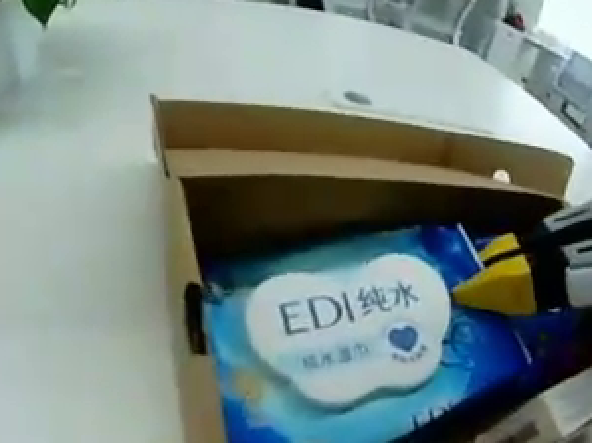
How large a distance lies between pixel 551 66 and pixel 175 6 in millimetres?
4669

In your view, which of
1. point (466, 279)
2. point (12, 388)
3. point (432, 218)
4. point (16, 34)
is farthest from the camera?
point (16, 34)

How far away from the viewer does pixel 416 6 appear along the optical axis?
8.884ft

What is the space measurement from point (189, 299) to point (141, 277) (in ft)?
0.405

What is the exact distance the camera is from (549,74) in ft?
12.936

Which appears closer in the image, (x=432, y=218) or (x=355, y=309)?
(x=355, y=309)

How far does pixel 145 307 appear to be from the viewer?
228 millimetres

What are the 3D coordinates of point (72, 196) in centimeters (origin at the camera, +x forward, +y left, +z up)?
(28.4, 16.7, 2.2)

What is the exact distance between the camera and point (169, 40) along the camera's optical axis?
1.943ft

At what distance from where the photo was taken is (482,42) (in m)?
3.199

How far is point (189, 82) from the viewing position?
480 mm

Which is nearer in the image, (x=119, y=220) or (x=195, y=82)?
(x=119, y=220)

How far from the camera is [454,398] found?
18.6 cm

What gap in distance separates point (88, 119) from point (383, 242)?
0.310m

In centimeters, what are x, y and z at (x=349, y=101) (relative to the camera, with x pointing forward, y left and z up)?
(53.2, -7.3, 15.7)

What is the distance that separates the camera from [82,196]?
0.940 ft

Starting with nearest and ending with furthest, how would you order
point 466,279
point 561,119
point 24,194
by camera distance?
point 466,279 < point 24,194 < point 561,119

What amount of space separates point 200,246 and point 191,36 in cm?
53.9

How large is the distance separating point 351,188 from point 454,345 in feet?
0.325

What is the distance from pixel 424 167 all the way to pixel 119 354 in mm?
324

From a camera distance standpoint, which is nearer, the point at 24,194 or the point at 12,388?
the point at 12,388

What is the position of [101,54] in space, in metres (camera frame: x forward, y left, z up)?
(0.511, 0.260, 0.245)

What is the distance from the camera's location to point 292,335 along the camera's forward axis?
19.6cm
